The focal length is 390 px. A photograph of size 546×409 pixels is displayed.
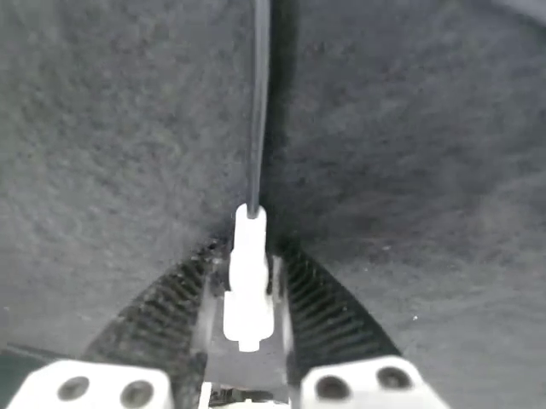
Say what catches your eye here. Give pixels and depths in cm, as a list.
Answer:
- small white two-prong plug (248,293): 11.6 cm

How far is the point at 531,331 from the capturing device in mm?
141

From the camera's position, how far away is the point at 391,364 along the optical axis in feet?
0.264

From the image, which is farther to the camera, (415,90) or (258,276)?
(258,276)

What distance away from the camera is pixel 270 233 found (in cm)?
11.6

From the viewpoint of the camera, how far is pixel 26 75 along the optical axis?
86 millimetres

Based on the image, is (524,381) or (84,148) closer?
(84,148)

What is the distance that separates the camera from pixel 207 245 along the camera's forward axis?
0.402 ft

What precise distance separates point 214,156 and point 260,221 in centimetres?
2.4

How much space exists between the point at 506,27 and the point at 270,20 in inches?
1.57

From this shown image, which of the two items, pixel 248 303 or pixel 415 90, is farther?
pixel 248 303

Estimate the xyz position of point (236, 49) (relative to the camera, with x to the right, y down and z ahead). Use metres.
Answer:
(-0.006, -0.029, 0.076)

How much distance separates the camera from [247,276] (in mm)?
113

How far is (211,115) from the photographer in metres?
0.089

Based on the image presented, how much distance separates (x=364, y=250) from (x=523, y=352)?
0.093 meters

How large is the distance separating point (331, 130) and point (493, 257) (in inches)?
2.60

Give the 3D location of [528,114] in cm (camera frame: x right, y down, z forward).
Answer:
(5.1, -1.7, 7.7)

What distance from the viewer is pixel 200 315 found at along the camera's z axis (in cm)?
9.9
